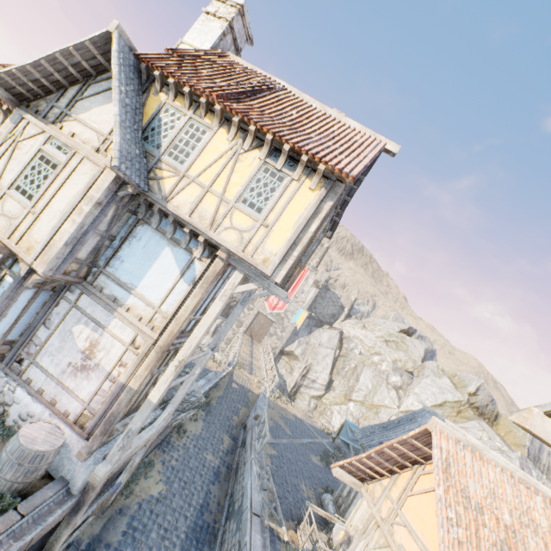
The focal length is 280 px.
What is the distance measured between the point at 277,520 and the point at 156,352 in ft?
26.6

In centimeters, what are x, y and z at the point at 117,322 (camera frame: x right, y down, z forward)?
(-424, 126, 739)

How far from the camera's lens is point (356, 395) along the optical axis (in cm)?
3494

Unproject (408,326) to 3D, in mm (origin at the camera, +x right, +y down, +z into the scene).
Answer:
(22421, 8634, 46438)

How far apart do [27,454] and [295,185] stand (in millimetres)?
8393

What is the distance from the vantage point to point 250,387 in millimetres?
21984

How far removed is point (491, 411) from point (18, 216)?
4413cm

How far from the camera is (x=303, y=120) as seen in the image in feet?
27.9

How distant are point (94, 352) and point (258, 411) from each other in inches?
464

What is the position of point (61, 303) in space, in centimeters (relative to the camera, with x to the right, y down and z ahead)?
(-588, 77, 757)

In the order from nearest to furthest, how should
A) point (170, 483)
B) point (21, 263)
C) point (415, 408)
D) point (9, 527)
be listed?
point (9, 527) < point (21, 263) < point (170, 483) < point (415, 408)

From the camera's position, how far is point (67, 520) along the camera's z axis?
6566 millimetres

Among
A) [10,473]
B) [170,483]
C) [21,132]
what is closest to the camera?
[10,473]

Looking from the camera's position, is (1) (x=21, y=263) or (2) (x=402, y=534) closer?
(2) (x=402, y=534)

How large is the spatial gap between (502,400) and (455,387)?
56.1m

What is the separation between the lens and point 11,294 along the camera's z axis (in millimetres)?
6738

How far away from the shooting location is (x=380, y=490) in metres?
7.63

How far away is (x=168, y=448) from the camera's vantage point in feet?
41.9

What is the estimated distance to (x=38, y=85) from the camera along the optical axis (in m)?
7.55

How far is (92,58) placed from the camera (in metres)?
7.27

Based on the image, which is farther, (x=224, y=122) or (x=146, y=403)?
(x=224, y=122)

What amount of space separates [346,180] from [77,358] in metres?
8.32

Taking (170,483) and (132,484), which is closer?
(132,484)
